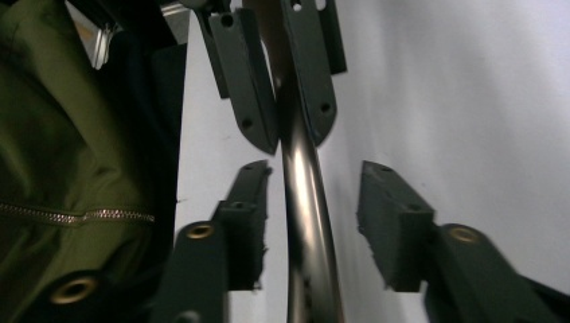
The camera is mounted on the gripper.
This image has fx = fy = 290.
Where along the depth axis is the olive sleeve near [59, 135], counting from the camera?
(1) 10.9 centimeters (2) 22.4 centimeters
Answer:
(2) 22.4 centimeters
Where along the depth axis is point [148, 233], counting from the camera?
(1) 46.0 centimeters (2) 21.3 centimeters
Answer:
(2) 21.3 centimeters
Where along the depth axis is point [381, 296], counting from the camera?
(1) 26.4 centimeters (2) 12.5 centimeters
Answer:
(2) 12.5 centimeters
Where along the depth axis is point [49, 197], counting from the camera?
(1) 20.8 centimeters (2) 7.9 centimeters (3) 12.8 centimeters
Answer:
(1) 20.8 centimeters
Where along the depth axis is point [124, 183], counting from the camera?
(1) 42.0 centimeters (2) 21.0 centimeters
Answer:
(2) 21.0 centimeters
